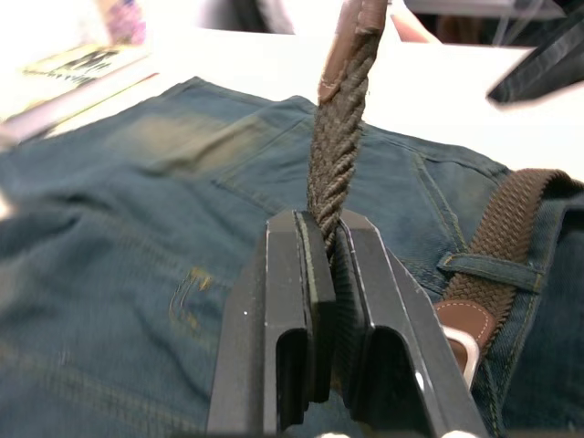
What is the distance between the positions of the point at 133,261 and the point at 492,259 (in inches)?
8.78

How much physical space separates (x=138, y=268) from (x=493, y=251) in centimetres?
22.2

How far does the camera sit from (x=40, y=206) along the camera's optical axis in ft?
0.967

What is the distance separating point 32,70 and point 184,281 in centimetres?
49.8

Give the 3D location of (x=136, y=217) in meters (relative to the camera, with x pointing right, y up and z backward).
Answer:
(-0.118, 0.001, -0.273)

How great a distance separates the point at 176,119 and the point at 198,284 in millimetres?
280

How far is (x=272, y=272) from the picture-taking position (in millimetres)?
66

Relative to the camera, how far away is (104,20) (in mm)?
594

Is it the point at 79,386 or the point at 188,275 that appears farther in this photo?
the point at 188,275

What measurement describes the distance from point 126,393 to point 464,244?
0.715ft

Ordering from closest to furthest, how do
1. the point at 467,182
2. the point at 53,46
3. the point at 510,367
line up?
the point at 510,367, the point at 467,182, the point at 53,46

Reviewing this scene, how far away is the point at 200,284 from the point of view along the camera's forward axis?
225 millimetres

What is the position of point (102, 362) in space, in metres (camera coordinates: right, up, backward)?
(-0.100, -0.076, -0.190)

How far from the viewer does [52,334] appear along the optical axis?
0.657 feet

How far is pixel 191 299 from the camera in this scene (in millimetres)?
216

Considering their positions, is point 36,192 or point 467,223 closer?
point 467,223

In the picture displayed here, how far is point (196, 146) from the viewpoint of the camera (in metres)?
0.373

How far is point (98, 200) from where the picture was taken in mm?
293

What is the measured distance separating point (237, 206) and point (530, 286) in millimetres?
201

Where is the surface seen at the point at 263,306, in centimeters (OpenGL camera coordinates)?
(-0.5, -1.5, -6.2)

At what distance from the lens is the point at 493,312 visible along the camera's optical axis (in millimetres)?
179

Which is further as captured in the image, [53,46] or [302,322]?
[53,46]

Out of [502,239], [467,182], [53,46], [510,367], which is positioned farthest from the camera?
[53,46]
